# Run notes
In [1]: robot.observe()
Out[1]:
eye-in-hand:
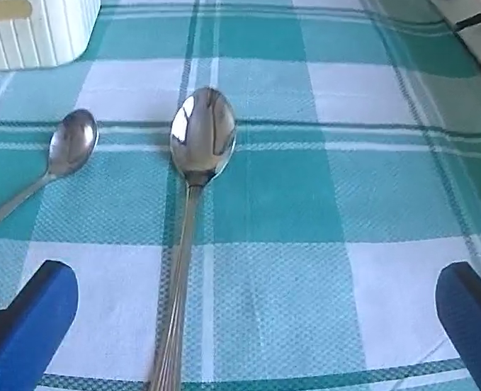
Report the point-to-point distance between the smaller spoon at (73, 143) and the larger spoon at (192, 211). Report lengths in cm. 8.5
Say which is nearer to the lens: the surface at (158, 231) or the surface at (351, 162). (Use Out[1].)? surface at (158, 231)
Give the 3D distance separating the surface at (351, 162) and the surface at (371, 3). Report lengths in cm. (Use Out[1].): 25.0
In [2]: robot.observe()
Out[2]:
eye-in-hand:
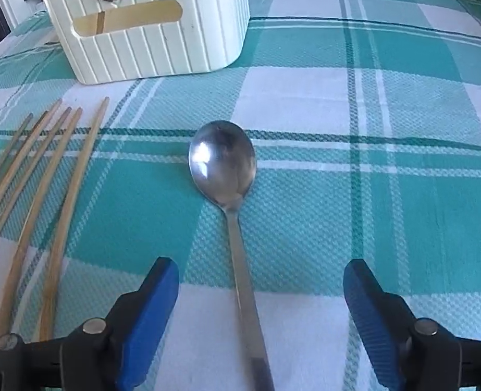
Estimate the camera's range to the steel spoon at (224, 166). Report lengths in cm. 16.4
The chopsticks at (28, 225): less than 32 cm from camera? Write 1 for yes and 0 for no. 1
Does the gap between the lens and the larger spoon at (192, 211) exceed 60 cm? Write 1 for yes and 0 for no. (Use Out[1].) 0
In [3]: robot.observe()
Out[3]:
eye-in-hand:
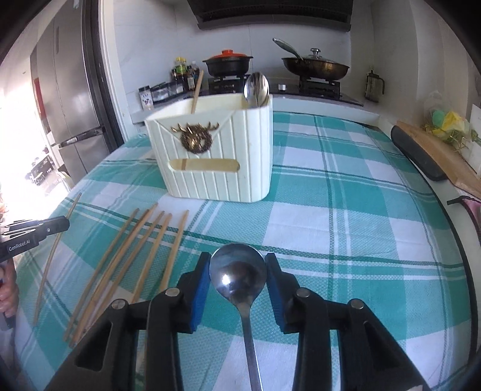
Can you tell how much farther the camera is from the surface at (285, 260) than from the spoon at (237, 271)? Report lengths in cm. 7.7
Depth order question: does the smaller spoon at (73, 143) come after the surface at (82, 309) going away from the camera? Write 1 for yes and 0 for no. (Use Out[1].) 1
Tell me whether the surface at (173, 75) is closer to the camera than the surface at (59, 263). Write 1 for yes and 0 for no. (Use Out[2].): 0
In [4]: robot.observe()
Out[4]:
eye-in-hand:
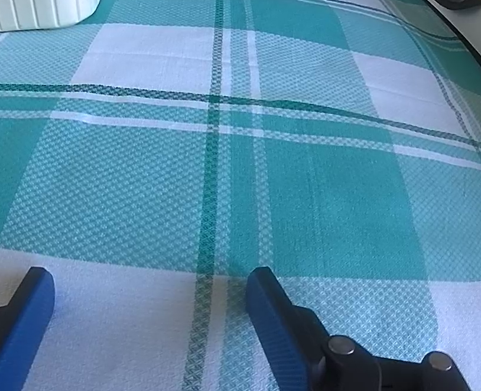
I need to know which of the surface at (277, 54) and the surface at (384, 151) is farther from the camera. surface at (277, 54)
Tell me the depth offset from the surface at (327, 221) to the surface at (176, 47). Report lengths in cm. 5.8
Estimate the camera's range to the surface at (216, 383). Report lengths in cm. 10.5
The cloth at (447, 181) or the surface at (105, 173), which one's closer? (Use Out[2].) cloth at (447, 181)
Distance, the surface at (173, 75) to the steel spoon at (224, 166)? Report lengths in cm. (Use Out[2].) 12.5
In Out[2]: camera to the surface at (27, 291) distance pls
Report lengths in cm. 14.7
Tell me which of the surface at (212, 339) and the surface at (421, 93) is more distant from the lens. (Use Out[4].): surface at (421, 93)
